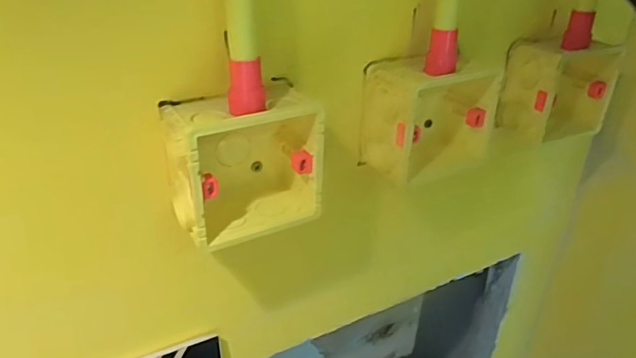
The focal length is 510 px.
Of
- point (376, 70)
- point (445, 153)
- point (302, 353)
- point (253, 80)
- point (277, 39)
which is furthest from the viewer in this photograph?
point (302, 353)

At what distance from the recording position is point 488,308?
0.66m

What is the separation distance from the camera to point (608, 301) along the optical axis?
0.60 meters

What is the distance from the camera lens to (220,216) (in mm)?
351

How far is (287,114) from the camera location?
30.5 centimetres

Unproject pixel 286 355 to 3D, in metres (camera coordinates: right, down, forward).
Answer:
(-0.032, 0.179, 0.516)

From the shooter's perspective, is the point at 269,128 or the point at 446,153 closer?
the point at 269,128

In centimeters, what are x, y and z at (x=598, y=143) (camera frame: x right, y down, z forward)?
(30.9, -3.9, 56.4)

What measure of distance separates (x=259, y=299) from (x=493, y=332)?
0.38 m

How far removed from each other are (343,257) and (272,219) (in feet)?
0.41

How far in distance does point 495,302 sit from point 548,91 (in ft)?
1.06

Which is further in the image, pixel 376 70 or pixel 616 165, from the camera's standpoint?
pixel 616 165

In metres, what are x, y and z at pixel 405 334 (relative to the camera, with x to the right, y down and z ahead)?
(0.107, 0.191, 0.626)

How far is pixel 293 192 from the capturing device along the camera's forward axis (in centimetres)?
36.1

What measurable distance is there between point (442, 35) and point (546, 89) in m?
0.13

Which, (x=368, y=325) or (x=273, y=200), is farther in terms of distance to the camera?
(x=368, y=325)

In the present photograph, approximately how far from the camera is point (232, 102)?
0.978 feet

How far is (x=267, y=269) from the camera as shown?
42.1cm

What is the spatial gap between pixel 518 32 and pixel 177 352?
37.7 centimetres

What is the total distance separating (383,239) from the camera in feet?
1.52

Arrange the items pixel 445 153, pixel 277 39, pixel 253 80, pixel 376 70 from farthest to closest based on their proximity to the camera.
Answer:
pixel 445 153, pixel 376 70, pixel 277 39, pixel 253 80

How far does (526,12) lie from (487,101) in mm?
95

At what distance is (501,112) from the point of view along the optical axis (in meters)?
0.47
